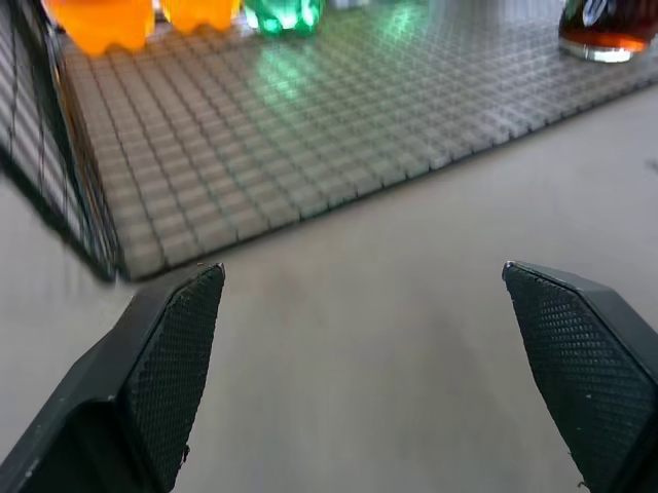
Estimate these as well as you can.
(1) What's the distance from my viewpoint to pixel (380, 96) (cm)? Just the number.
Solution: 21.2
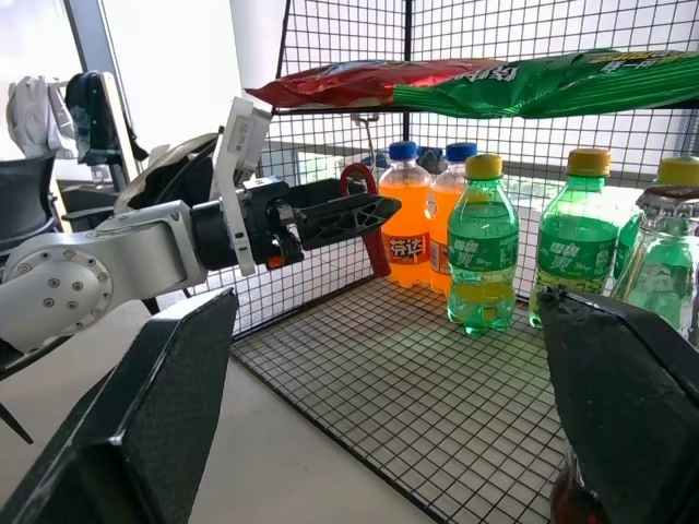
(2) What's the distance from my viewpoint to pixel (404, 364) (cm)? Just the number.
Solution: 35.6
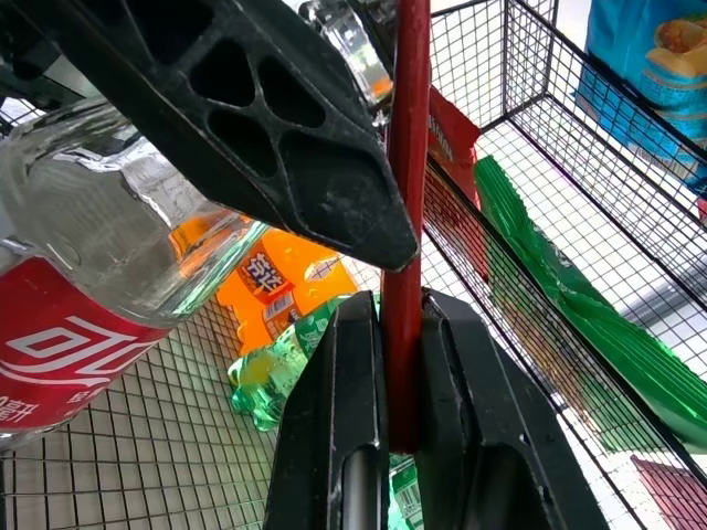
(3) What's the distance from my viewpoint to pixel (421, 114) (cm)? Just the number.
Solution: 7.1
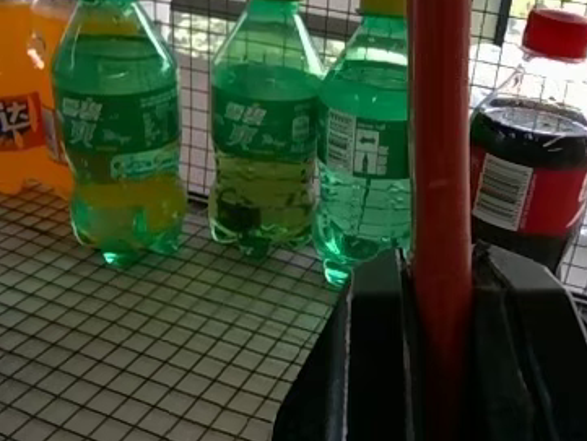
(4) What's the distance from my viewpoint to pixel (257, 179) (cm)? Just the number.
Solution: 33.4
